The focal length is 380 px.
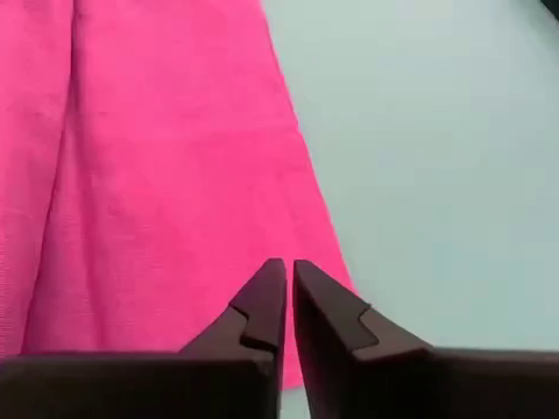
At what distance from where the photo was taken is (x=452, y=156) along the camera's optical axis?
243 millimetres

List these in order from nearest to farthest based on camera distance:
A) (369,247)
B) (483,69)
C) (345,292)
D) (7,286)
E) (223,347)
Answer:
1. (223,347)
2. (345,292)
3. (7,286)
4. (369,247)
5. (483,69)

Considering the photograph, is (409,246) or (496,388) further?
(409,246)

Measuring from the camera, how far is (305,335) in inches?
3.29

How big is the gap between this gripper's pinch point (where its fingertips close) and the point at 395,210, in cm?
12.8

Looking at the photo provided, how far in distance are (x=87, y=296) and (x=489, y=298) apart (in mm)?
205

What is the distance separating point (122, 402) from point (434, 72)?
0.292 m

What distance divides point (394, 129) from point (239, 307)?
200 millimetres

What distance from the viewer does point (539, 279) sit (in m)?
0.224

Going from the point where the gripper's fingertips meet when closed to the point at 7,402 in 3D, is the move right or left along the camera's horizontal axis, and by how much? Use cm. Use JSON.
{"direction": "left", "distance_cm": 2.7}

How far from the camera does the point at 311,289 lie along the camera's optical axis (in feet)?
0.273

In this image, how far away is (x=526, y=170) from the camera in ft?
0.831

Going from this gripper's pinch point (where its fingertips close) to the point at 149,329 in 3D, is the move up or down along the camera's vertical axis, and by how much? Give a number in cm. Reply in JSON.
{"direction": "down", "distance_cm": 3.4}

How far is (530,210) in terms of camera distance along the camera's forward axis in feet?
0.792

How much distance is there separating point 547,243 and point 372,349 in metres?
0.227

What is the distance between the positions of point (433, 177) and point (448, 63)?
0.101 m

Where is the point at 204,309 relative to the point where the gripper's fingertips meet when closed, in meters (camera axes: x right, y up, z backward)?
(-0.036, -0.026, -0.058)

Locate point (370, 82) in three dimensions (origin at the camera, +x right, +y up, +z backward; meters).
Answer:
(0.060, 0.085, -0.257)

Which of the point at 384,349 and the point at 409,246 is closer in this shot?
the point at 384,349

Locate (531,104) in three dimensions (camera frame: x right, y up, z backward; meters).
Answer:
(0.178, 0.075, -0.281)

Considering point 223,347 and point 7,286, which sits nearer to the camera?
point 223,347

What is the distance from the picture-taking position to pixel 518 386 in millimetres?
36

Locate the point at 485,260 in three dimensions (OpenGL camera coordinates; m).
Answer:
(0.114, -0.028, -0.220)

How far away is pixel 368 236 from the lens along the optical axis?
210 mm

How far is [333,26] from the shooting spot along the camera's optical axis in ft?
0.888

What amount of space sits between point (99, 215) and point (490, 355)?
0.174m

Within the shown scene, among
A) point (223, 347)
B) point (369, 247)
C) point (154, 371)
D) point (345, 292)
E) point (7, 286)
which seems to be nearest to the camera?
point (154, 371)
